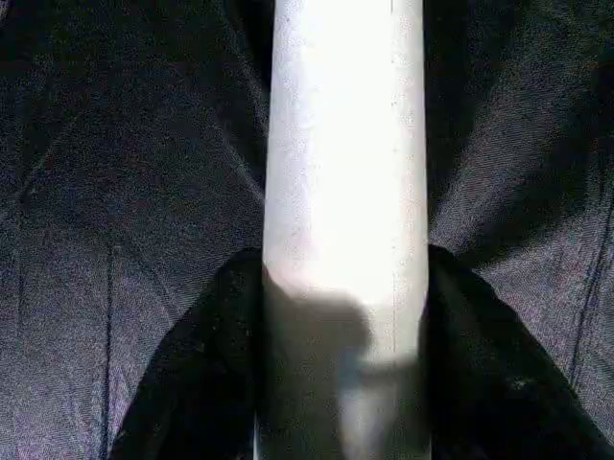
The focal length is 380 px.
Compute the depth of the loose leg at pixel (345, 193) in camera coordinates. 84 mm
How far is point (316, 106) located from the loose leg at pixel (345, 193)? 22 mm
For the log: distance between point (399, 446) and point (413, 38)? 95 mm
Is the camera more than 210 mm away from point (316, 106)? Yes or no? no
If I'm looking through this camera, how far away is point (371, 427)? 78 mm
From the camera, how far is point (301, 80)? 92 mm
